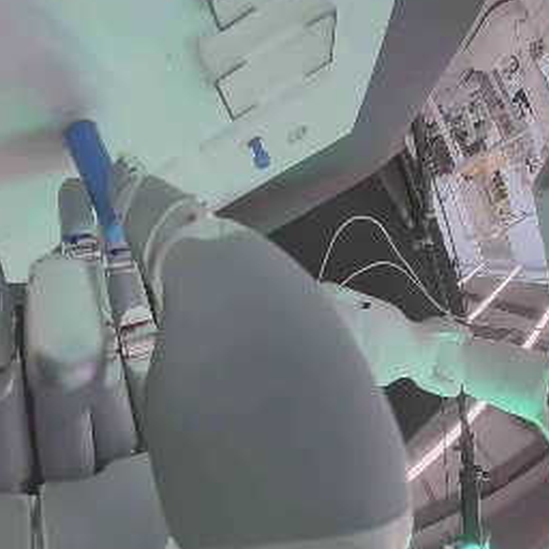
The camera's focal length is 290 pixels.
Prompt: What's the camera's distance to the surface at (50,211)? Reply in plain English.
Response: It's about 16.4 cm away.

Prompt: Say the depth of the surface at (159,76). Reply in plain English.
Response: Close to 12.7 cm.

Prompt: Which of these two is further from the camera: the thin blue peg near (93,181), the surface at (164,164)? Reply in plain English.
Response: The more distant is the surface at (164,164).

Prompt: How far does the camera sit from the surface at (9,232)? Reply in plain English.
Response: 15.1 cm from the camera.

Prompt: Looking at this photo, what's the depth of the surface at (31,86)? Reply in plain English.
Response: Approximately 8.2 cm.

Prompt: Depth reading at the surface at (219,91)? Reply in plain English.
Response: Approximately 13.8 cm.

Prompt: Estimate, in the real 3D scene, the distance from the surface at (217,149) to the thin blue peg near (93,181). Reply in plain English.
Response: I'd say 12.7 cm.

